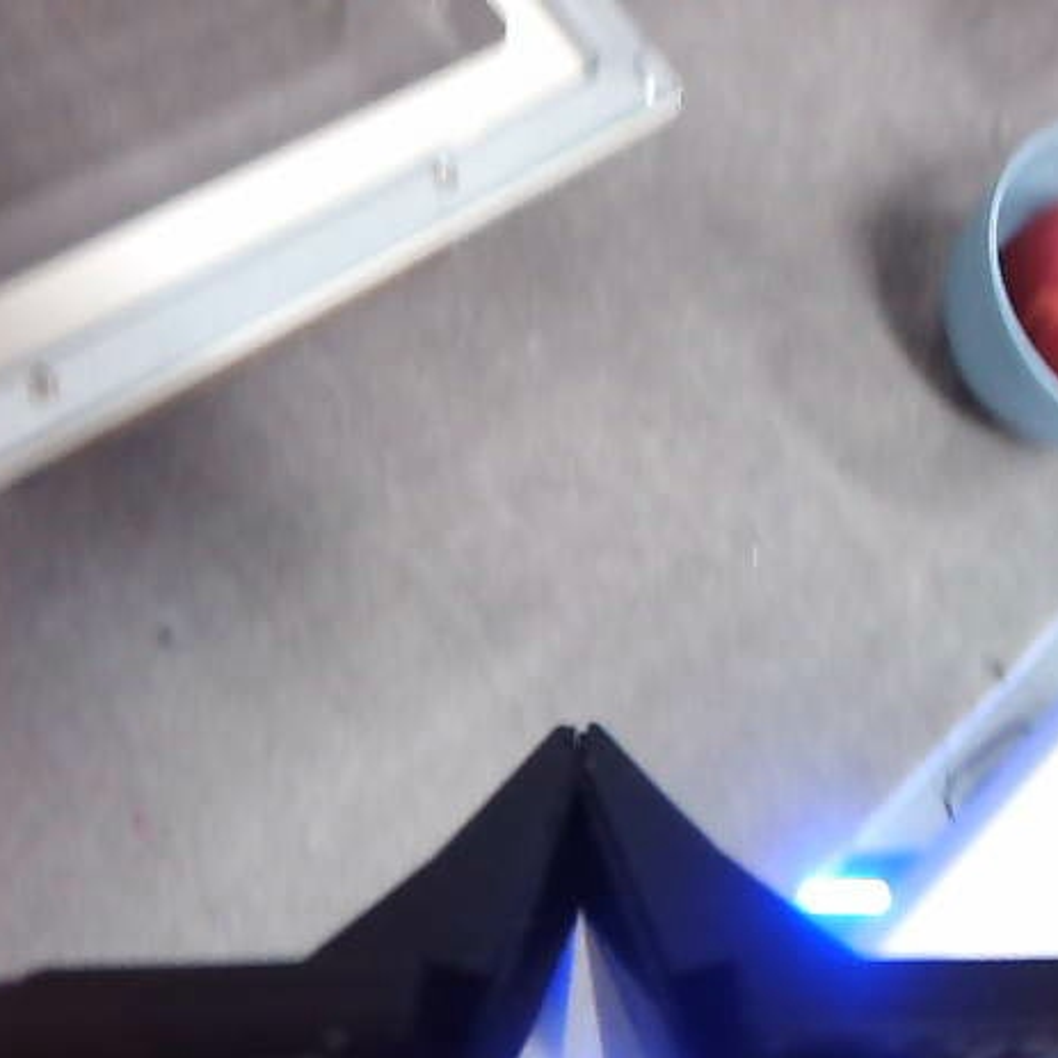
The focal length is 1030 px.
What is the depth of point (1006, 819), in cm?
35.8
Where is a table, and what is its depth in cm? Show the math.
Location: (403, 595)
Edge pixels: (377, 295), (797, 863)
Size in the image = √((797 − 377)² + (863 − 295)²) = 706 px
Real size ≈ 22.2 cm
Distance from the camera = focal length × real size / size in the image = 1030 × 22.2 / 706 = 32.4 cm
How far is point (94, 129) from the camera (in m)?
0.307
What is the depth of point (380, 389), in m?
0.319
